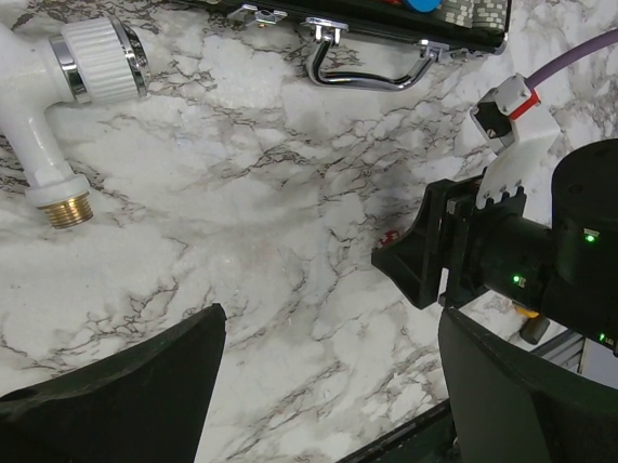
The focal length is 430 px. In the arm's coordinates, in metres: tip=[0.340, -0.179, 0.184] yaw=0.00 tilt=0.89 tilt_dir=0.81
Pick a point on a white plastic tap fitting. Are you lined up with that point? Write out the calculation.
White plastic tap fitting: pixel (94, 64)
Where the gripper would land, going straight down: (170, 239)
Error right in the image ≈ -0.037 m
Error up in the image ≈ 0.095 m
Image right, in the arm's axes = (cos(yaw), sin(yaw)) = (cos(0.00), sin(0.00)) = (1.000, 0.000)
Image up, in the arm's axes = (-sin(yaw), cos(yaw)) = (0.000, 1.000)
Move = error right × image right + error up × image up = -0.037 × (1.000, 0.000) + 0.095 × (0.000, 1.000) = (-0.037, 0.095) m
Goal = tip + move = (0.340, -0.179) + (-0.037, 0.095) = (0.303, -0.084) m
Length of the move = √((-0.037)² + 0.095²) = 0.102 m
Lined up (within 0.02 m)? 0.102 ≥ 0.02, so no
